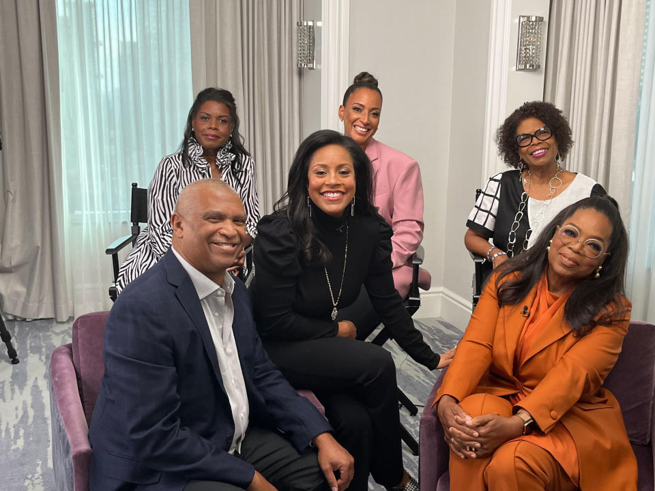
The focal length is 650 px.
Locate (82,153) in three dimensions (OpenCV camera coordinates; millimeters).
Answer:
(-1566, -590, 4145)

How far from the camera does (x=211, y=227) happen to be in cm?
165

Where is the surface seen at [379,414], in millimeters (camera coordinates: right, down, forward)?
(163, 535, 2049)

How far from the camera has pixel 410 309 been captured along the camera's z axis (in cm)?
283

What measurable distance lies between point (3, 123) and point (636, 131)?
357 centimetres

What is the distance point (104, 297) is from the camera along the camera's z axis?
4.30 metres

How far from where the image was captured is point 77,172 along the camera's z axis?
4.21m

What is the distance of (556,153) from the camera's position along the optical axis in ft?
9.45

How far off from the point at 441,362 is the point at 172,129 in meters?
2.72

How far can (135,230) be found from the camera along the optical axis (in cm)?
336

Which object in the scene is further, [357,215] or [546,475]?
[357,215]

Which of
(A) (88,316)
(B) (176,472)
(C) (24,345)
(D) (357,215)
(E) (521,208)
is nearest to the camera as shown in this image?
(B) (176,472)

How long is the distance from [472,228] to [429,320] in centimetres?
148

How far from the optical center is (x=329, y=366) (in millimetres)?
1999

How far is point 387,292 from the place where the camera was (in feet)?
7.51

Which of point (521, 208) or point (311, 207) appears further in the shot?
point (521, 208)

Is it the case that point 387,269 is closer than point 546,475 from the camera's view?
No

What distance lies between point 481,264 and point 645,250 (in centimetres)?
90

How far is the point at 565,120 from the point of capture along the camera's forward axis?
288 cm

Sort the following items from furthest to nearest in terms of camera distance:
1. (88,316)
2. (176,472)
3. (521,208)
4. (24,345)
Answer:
(24,345) → (521,208) → (88,316) → (176,472)

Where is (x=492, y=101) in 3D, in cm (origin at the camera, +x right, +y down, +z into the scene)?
(96, -83, 375)

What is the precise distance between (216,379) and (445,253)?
3.01 metres

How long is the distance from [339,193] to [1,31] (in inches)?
112
